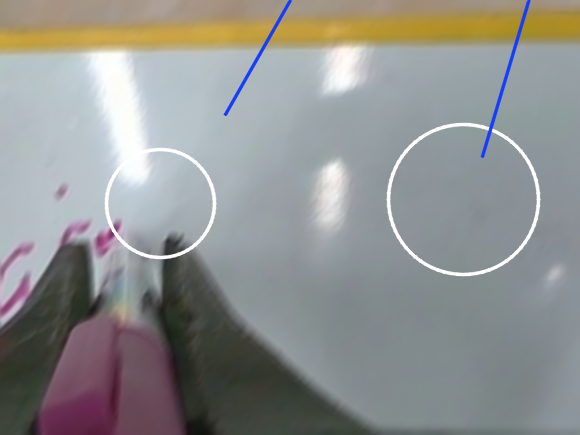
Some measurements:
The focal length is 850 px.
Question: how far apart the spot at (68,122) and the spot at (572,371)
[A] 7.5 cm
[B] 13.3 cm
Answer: B

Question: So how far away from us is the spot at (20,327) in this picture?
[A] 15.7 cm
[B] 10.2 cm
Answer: B

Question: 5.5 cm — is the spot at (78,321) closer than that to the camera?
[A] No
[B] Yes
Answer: A

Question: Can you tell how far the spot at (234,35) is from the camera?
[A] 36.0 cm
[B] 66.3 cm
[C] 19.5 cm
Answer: C

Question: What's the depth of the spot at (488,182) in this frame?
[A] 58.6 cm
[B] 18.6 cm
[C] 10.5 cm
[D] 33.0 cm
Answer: B

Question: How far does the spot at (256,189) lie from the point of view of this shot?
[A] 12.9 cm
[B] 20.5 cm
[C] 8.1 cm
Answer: B

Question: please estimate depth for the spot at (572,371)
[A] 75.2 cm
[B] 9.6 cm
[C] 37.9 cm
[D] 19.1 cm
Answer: D

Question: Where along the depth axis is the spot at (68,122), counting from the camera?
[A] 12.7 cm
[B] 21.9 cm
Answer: B

